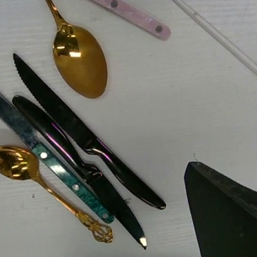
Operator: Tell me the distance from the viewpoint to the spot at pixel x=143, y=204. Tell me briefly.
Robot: 35.5 cm.
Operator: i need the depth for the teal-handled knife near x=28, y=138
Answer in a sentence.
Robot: The teal-handled knife near x=28, y=138 sits about 30.8 cm away.
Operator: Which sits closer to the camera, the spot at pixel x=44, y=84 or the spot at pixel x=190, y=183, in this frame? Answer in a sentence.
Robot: The nearer one is the spot at pixel x=190, y=183.
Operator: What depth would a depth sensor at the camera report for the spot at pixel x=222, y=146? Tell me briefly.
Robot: About 35.0 cm from the camera.
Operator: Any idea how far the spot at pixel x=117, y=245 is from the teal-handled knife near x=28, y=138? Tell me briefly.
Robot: Roughly 15.7 cm.
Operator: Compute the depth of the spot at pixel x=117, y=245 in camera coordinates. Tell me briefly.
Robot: Roughly 36.5 cm from the viewpoint.
